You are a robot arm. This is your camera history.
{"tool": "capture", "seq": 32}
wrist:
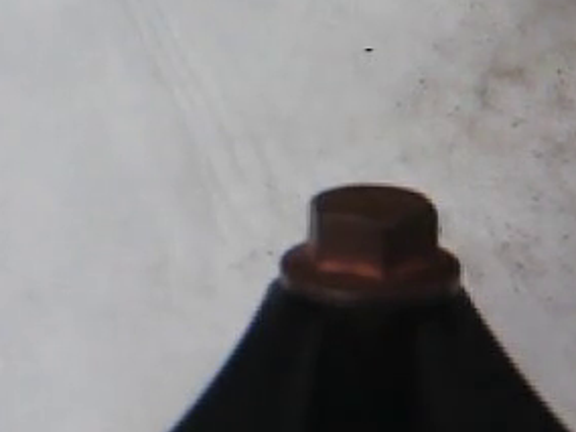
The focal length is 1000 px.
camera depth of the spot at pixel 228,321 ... 34.4 centimeters
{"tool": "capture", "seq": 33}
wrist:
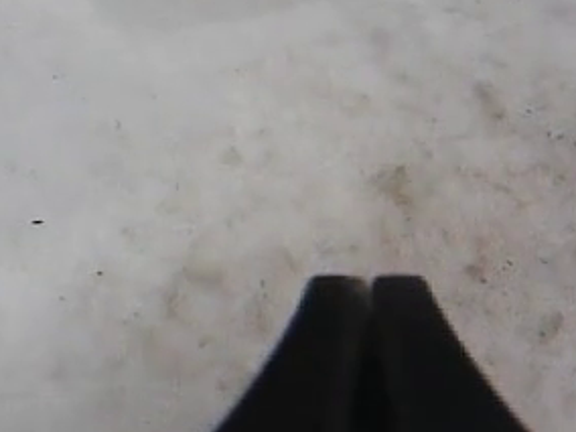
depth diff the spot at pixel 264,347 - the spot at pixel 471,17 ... -8.1 centimeters
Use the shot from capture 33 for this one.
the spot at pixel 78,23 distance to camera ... 33.7 centimeters
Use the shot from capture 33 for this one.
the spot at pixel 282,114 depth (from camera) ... 34.9 centimeters
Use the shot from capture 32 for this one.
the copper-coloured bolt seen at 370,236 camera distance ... 10.7 centimeters
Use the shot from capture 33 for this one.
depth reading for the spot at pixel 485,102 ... 37.9 centimeters
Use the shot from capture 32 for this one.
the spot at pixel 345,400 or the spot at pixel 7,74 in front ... the spot at pixel 345,400
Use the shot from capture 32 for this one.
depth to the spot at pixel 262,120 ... 36.5 centimeters
